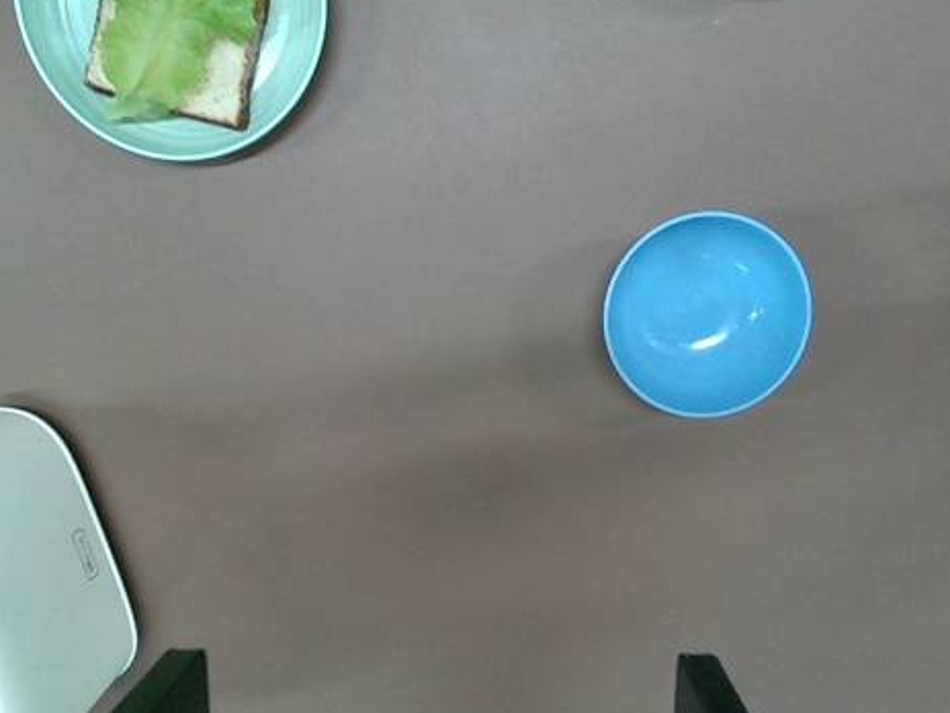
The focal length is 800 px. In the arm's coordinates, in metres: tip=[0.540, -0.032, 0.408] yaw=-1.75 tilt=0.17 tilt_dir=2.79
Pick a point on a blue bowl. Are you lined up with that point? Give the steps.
Blue bowl: at (709, 314)
Spot straight below the gripper: (497, 312)
Gap right in the image: about 0.147 m
Gap up in the image: about -0.002 m
Image right, in the arm's axes = (cos(yaw), sin(yaw)) = (cos(-1.75), sin(-1.75)) = (-0.178, -0.984)
Image up, in the arm's axes = (-sin(yaw), cos(yaw)) = (0.984, -0.178)
Move = gap right * image right + gap up * image up = 0.147 * (-0.178, -0.984) + (-0.002) * (0.984, -0.178) = (-0.028, -0.144) m
Target = tip + move = (0.540, -0.032) + (-0.028, -0.144) = (0.512, -0.176) m
Distance to move = sqrt((-0.028)^2 + (-0.144)^2) = 0.147 m
Lined up (within 0.02 m)? 0.147 >= 0.02, so no
